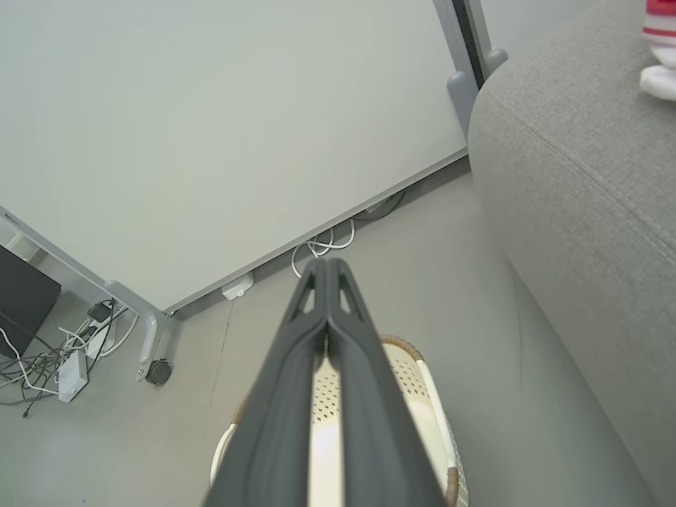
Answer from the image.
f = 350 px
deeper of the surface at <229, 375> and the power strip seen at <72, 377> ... the power strip seen at <72, 377>
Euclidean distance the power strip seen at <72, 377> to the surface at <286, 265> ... 84 centimeters
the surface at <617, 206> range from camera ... 22 centimeters
